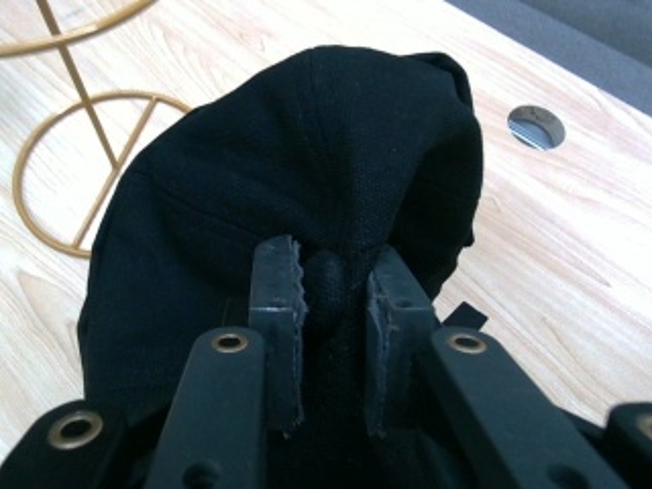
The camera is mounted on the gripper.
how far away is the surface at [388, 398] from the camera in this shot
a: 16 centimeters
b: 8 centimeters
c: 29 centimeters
b: 8 centimeters
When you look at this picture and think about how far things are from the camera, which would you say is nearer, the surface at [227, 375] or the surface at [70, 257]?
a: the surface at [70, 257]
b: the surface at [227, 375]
b: the surface at [227, 375]
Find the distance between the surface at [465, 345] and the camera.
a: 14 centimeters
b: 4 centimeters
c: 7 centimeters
c: 7 centimeters
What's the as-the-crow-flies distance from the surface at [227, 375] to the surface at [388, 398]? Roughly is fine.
3 centimeters.
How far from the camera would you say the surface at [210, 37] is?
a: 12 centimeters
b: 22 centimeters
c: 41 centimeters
c: 41 centimeters
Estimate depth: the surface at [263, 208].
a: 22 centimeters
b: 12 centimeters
b: 12 centimeters
